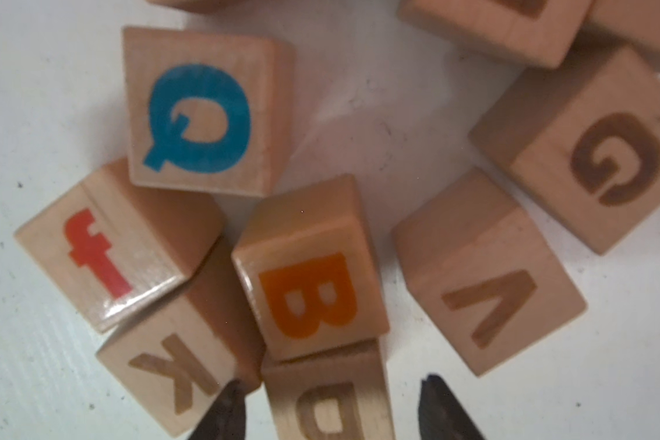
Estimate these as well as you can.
The range from the camera to the letter block @ x=587, y=131 is 3 inches.
Relative to the end effector, the letter block @ x=587, y=131 falls on the right.
